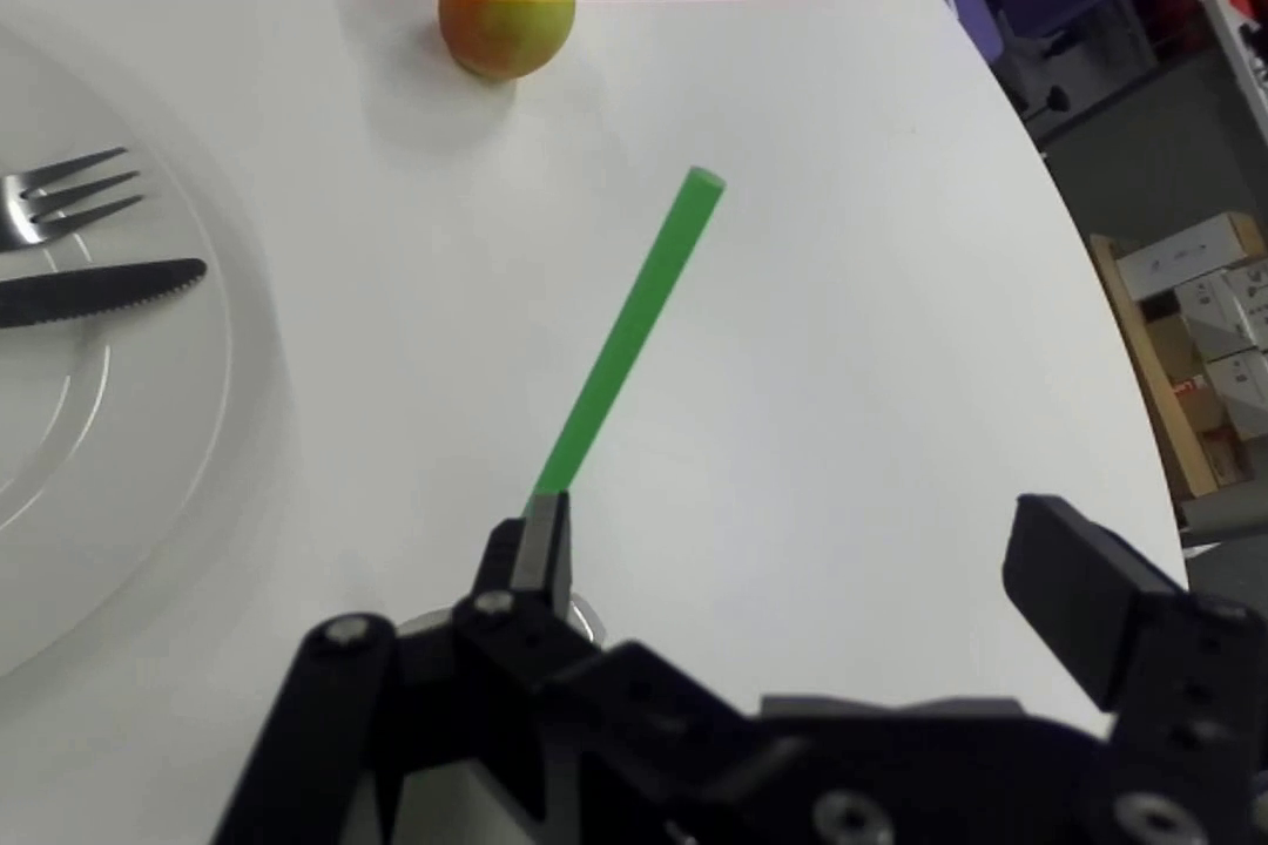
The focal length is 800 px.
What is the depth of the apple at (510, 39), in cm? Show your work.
True span ≈ 6.1 cm
Opposite edges: (445, 39), (565, 39)
Span in pixels = 565 - 445 = 120 px
Distance = focal length * true span / span in pixels = 800 * 6.1 / 120 = 40.7 cm
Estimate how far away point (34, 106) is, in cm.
28.3
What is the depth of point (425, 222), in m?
0.388
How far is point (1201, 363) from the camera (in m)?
1.768
